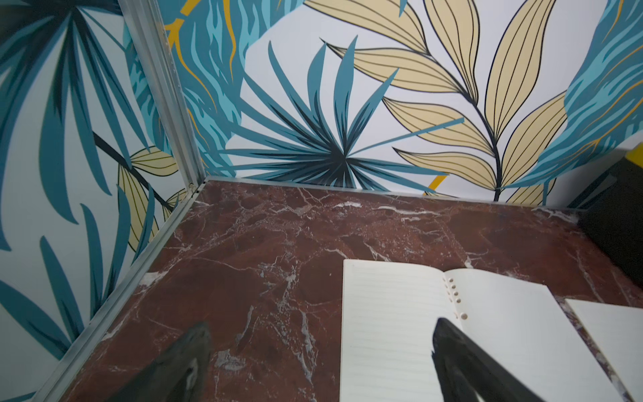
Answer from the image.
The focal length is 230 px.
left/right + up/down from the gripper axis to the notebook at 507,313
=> The sideways and vertical offset from the gripper's axis to the notebook at 507,313 is 0.245 m to the right and 0.168 m down.
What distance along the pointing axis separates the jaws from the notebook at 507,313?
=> Moving straight along its axis, the tool tip reaches the level of the notebook at 507,313 after 0.137 m.
